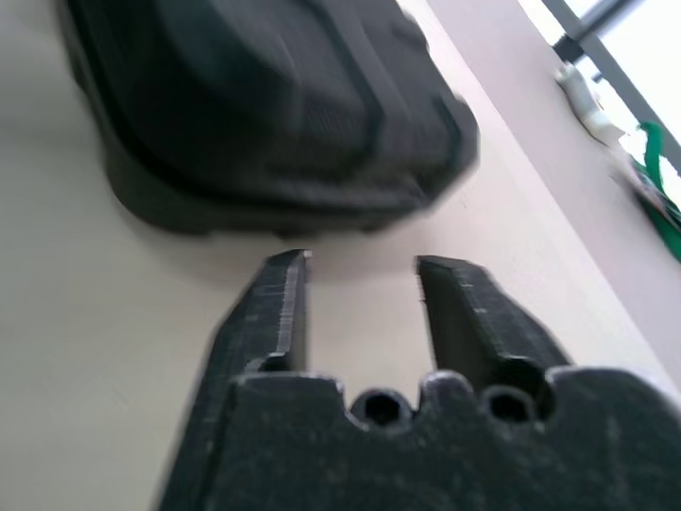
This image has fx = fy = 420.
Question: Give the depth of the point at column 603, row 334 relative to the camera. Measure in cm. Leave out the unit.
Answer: 30.4

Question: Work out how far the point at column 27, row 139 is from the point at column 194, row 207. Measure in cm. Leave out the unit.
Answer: 5.6

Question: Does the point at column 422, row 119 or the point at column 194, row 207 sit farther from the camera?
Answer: point at column 422, row 119

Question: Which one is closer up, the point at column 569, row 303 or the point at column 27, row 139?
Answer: point at column 27, row 139

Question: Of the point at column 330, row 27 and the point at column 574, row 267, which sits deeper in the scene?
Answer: point at column 574, row 267

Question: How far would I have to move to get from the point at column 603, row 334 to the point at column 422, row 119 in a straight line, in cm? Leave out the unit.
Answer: 24.9

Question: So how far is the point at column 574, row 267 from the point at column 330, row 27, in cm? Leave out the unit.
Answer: 28.5

